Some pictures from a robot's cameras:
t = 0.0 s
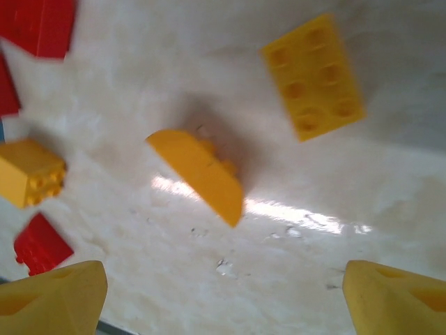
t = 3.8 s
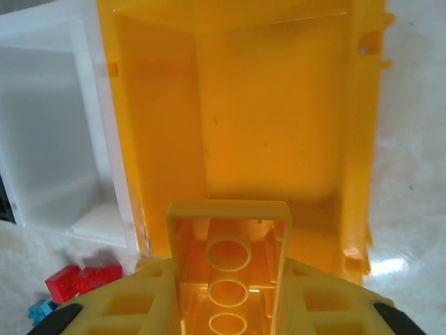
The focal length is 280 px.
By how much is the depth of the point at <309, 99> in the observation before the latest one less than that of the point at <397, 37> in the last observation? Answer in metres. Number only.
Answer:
0.027
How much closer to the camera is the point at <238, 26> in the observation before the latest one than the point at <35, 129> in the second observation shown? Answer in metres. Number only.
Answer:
0.083
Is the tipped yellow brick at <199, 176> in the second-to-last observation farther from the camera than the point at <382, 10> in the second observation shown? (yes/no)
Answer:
yes
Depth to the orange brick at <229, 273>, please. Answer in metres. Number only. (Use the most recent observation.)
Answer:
0.076
